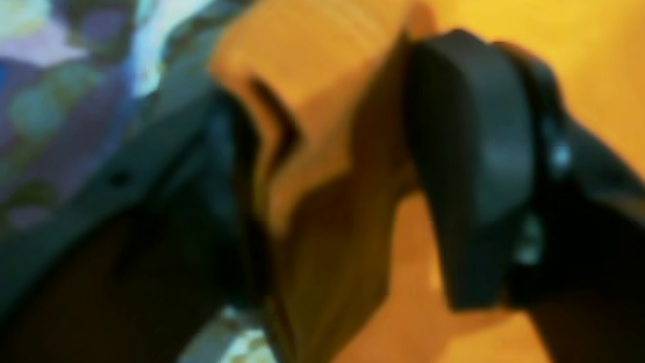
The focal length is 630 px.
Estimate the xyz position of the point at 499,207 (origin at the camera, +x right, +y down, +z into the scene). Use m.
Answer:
(0.024, 0.003, 0.083)

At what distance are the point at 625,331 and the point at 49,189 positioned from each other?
0.09 meters

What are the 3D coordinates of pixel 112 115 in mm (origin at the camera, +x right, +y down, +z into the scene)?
(-33, -11, 103)

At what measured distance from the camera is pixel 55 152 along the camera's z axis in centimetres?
10.2

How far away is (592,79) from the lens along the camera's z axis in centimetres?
13.5

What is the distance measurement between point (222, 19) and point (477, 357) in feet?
0.30

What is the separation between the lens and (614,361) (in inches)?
3.05

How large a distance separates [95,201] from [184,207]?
1.2cm

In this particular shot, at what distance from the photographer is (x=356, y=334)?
0.417 ft

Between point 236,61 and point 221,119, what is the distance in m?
0.01

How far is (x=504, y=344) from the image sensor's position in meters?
0.14

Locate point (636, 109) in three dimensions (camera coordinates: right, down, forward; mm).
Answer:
(75, -17, 143)

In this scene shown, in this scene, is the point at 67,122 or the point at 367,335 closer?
the point at 67,122

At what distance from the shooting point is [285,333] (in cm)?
12.0

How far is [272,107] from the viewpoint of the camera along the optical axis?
99 mm

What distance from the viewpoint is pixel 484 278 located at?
9.0 centimetres

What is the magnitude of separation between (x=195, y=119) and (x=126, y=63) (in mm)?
15

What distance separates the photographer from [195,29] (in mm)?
102
